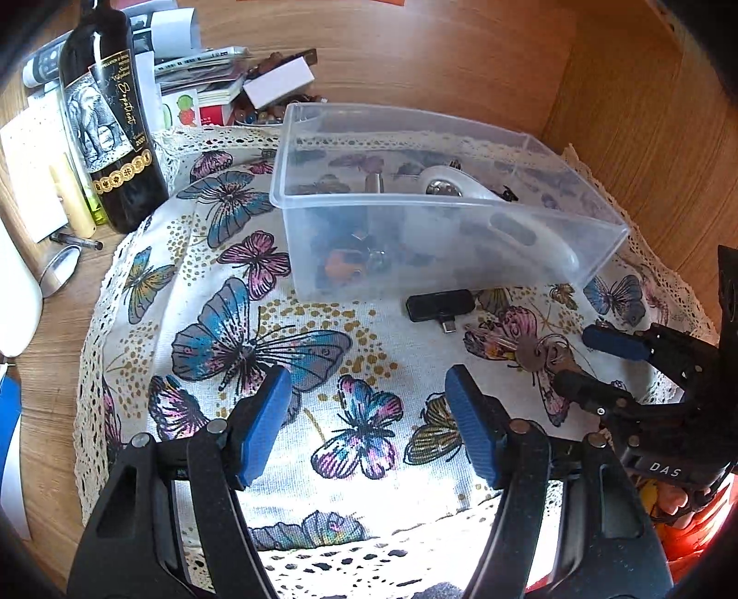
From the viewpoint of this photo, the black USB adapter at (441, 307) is 0.17 m away.
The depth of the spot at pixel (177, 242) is 0.17 m.
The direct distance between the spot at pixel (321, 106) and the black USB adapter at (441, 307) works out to 0.19 m.
